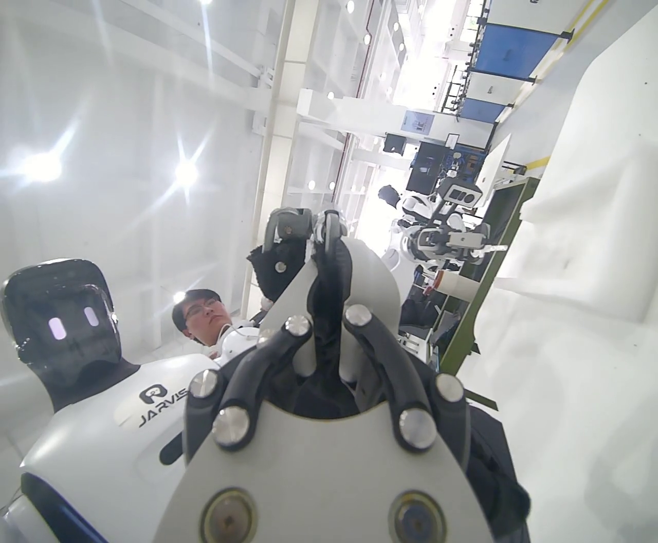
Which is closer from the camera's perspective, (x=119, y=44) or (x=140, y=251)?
(x=119, y=44)

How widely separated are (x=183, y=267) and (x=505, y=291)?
518.4 cm

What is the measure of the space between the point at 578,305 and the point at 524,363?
15.8 cm

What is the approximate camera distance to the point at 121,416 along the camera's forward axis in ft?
0.988

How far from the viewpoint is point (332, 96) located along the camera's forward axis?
19.059 ft

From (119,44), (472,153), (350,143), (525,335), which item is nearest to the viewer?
(525,335)

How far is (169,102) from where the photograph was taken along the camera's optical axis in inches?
140.07

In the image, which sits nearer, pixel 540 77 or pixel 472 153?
pixel 540 77

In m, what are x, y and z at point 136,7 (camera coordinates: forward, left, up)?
(2.726, 2.413, 3.224)

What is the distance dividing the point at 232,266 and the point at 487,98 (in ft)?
20.118

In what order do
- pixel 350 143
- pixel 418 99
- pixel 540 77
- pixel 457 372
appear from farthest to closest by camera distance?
pixel 350 143 → pixel 418 99 → pixel 540 77 → pixel 457 372

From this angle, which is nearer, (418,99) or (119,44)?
(119,44)

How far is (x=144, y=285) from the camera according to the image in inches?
162.84

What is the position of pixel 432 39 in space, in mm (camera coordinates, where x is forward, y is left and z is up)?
(5407, -2433, 5168)

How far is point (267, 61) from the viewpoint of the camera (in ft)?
15.372

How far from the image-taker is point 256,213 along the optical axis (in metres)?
5.421

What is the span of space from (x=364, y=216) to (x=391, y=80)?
3.522m

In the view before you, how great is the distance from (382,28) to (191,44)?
4.359 meters

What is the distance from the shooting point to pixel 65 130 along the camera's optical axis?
8.856ft

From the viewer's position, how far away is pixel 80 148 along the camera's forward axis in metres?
2.896

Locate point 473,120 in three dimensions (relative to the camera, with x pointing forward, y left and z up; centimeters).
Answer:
(472.6, -290.0, 281.3)

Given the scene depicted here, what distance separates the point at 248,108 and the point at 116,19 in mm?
2348

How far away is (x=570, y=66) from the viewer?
7.554 feet
